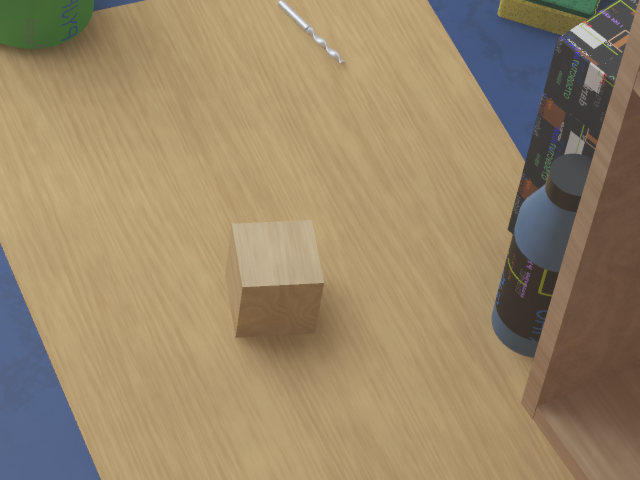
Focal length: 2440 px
Question: Does the spot at pixel (x=411, y=338) fall at a range of less than 7 feet from the camera?
A: Yes B: No
Answer: A: Yes

Question: Checking: how far is the spot at pixel (x=547, y=435) from the spot at pixel (x=316, y=42)? Give it in feet.
Answer: 1 foot.

Question: Are the camera and the spot at pixel (x=547, y=435) separated by more than 11 feet?
A: No B: Yes
Answer: A: No

Question: What's the depth of the block at (x=274, y=278) in this frame?
A: 4 feet B: 9 feet
Answer: A: 4 feet

Question: How far off is the spot at pixel (x=597, y=53) from whoever took this picture?
A: 3 feet B: 4 feet
Answer: B: 4 feet

